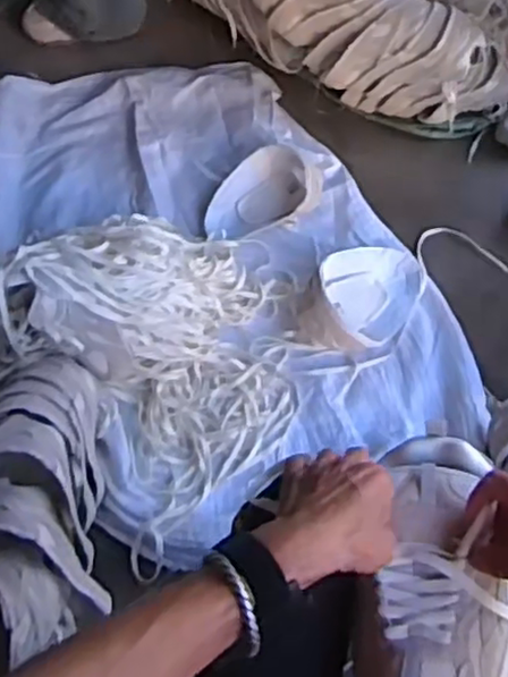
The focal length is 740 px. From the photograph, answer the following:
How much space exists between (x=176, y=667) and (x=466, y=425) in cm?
78.8

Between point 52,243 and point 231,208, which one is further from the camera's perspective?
point 231,208

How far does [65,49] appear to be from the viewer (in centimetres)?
180.3

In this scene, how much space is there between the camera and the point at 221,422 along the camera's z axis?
118.8 centimetres

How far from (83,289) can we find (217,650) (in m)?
0.743

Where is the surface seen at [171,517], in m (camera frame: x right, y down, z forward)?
(-0.112, 0.249, 1.105)

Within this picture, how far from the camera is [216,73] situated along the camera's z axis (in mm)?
1544

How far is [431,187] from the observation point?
1.446m

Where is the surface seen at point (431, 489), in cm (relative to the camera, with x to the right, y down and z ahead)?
(13.7, 11.4, 57.4)

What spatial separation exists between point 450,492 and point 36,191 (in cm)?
116.8

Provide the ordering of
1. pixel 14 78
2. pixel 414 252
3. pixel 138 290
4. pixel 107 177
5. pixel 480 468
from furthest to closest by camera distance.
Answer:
1. pixel 14 78
2. pixel 107 177
3. pixel 414 252
4. pixel 138 290
5. pixel 480 468

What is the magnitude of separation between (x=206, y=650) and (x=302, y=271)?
0.947 m

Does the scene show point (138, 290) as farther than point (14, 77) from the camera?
No

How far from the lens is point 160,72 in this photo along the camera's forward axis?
5.166 ft

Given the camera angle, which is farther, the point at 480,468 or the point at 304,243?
the point at 304,243

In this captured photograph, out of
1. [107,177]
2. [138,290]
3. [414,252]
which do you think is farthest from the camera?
[107,177]

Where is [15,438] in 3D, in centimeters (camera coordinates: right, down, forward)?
(-30.8, 12.5, 103.0)

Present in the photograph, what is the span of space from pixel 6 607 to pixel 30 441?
194mm

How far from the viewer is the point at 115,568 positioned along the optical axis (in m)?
1.098

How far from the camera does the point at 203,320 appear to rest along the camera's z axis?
1.231 m

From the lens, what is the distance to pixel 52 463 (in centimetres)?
102.4

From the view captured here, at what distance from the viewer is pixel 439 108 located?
4.698 feet

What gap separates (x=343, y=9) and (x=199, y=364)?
0.702 meters
